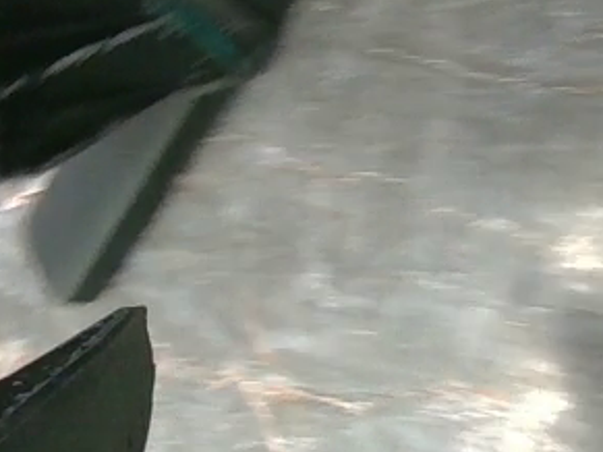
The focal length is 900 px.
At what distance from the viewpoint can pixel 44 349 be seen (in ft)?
0.990

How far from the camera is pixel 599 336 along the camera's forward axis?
0.181m

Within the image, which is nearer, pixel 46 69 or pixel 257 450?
pixel 46 69

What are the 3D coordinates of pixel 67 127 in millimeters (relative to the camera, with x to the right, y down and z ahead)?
(-52, -22, 207)

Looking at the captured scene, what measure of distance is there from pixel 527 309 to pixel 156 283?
119 mm

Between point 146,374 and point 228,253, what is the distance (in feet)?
0.341

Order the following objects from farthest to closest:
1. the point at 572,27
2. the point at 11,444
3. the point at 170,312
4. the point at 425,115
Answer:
the point at 170,312
the point at 425,115
the point at 572,27
the point at 11,444

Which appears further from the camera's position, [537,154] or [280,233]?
[280,233]

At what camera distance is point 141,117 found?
25.4 cm

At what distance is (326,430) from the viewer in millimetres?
226

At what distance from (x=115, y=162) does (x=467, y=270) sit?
0.370ft

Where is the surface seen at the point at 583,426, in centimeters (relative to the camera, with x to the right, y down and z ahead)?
(5.9, 4.2, 18.2)

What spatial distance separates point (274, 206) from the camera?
239mm

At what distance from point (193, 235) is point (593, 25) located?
127mm

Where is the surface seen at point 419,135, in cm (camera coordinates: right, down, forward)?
(2.8, -2.1, 21.0)

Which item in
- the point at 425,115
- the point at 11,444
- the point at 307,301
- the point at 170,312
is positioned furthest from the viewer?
the point at 170,312

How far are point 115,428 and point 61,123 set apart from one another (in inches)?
3.78

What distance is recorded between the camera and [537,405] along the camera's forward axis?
18.9 centimetres

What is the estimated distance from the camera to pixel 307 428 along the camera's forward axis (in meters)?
0.230

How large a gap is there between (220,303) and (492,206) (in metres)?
0.088

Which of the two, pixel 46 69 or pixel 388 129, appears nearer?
pixel 46 69

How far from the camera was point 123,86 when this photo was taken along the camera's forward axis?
0.703ft

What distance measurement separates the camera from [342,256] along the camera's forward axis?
22.4cm
